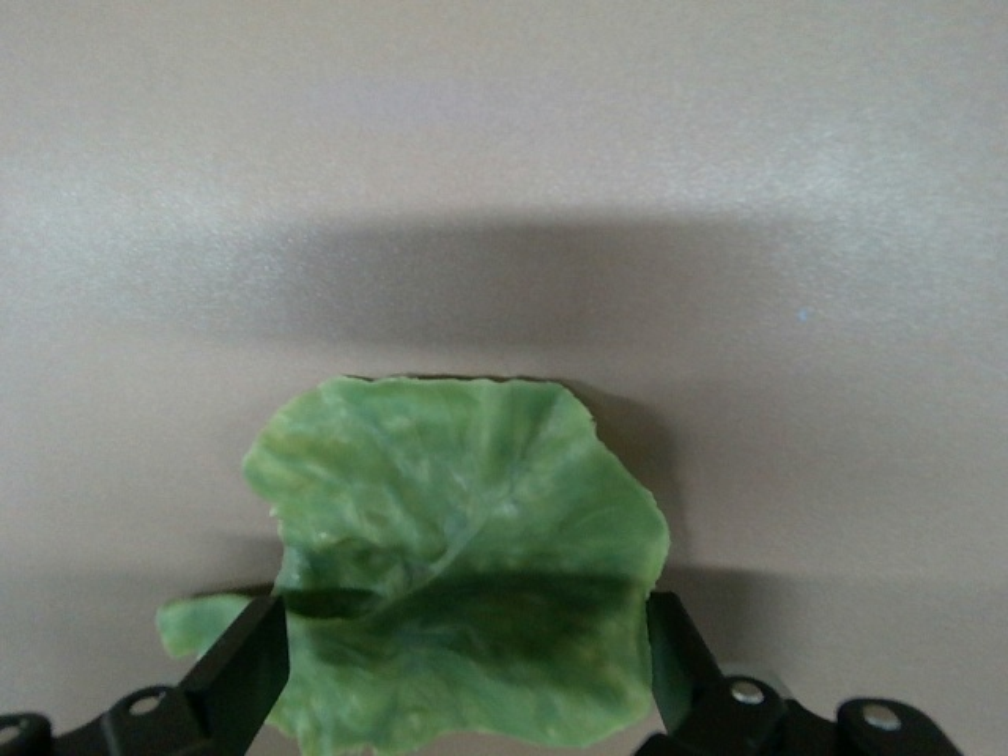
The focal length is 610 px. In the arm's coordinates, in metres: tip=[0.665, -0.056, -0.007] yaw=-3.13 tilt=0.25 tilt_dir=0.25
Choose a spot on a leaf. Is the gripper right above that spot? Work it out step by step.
Leaf: pixel (457, 577)
Spot straight below the gripper: (467, 602)
Offset right in the image ≈ -0.001 m
Offset up in the image ≈ 0.010 m
Image right, in the arm's axes = (cos(yaw), sin(yaw)) = (cos(-3.13), sin(-3.13)) = (-1.000, -0.012)
Image up, in the arm's axes = (-sin(yaw), cos(yaw)) = (0.012, -1.000)
Move = offset right × image right + offset up × image up = -0.001 × (-1.000, -0.012) + 0.010 × (0.012, -1.000) = (0.001, -0.010) m
Target = tip + move = (0.665, -0.056) + (0.001, -0.010) = (0.666, -0.066) m
Distance to move = √(0.001² + (-0.010)²) = 0.010 m
Lined up (within 0.02 m)? 0.010 < 0.02, so yes
